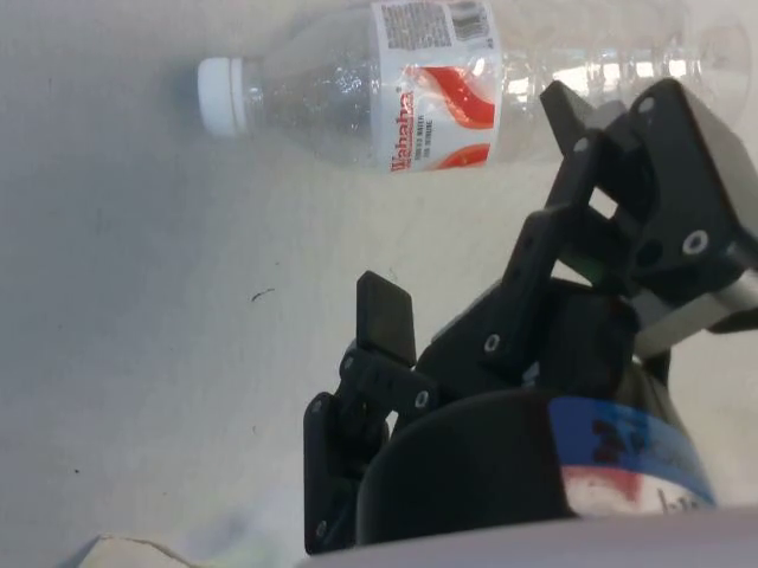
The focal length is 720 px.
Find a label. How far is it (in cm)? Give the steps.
Pixel: (441, 91)
Edge pixels: (380, 87), (501, 85)
Size in pixels = √((501 − 380)² + (87 − 85)²) = 121 px
Physical size ≈ 4.7 cm
Depth = focal length × physical size / size in pixels = 720 × 4.7 / 121 = 28.0 cm
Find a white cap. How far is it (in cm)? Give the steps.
Pixel: (219, 73)
Edge pixels: (218, 59), (225, 136)
Size in pixels = √((225 − 218)² + (136 − 59)²) = 77 px
Physical size ≈ 3.1 cm
Depth = focal length × physical size / size in pixels = 720 × 3.1 / 77 = 29.0 cm
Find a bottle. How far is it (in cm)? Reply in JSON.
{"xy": [391, 85], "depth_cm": 28.1}
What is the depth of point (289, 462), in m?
0.535
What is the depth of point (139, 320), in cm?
42.8
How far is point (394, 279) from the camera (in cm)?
42.7
